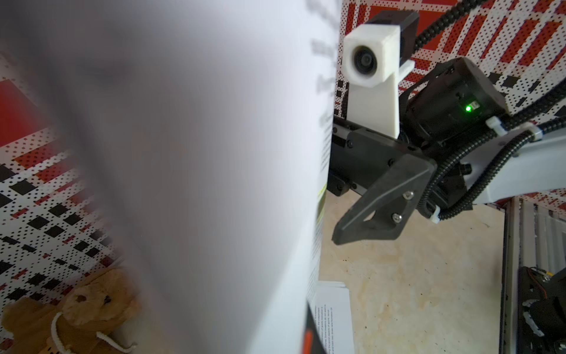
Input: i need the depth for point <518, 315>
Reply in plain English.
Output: Point <518, 315> has a depth from the camera of 38.4 centimetres.
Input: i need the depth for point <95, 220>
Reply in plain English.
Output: Point <95, 220> has a depth from the camera of 44.5 centimetres.
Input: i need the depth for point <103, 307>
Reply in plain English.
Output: Point <103, 307> has a depth from the camera of 35.3 centimetres.
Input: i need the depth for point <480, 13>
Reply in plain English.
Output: Point <480, 13> has a depth from the camera of 41.0 centimetres.
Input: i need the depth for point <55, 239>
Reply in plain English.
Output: Point <55, 239> has a depth from the camera of 39.6 centimetres.
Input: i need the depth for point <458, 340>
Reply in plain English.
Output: Point <458, 340> has a depth from the camera of 36.7 centimetres.
